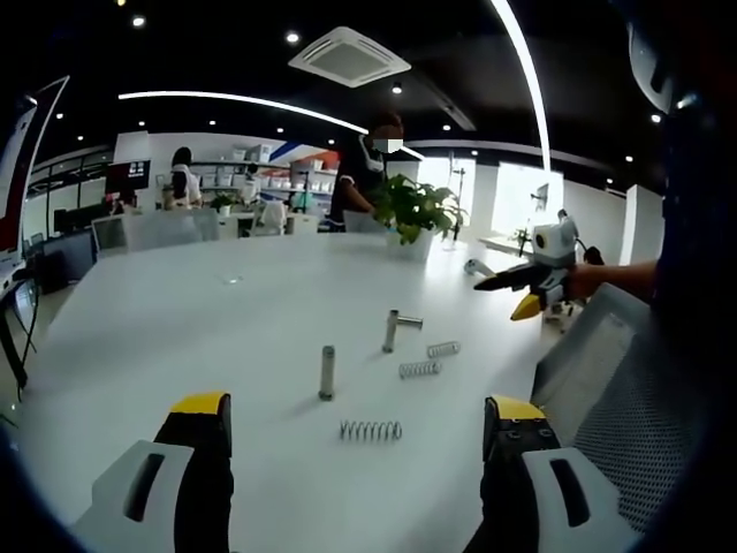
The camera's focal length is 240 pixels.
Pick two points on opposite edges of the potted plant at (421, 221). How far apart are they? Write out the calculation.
Real size: about 30.2 cm
Endpoints: (377, 208), (450, 230)
Apparent size = sqrt((450 - 377)^2 + (230 - 208)^2) = 76 px
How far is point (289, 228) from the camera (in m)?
3.10
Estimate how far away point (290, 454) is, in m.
0.15
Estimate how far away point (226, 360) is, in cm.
25.2
